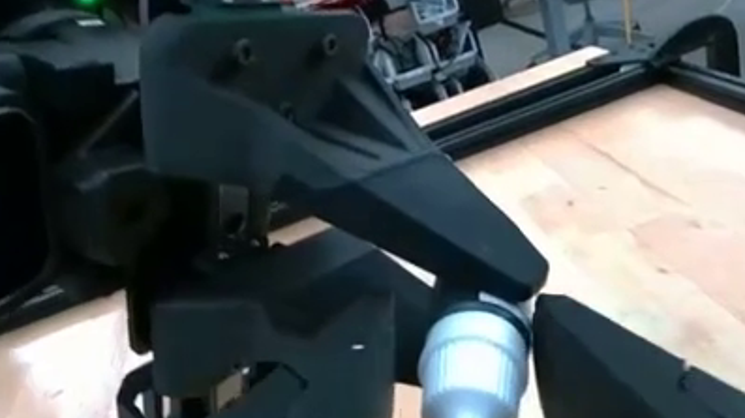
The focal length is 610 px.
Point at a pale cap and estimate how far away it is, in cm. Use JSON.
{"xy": [470, 360], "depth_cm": 9.6}
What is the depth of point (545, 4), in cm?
246.9
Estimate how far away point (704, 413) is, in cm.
6.3
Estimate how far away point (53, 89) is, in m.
0.128
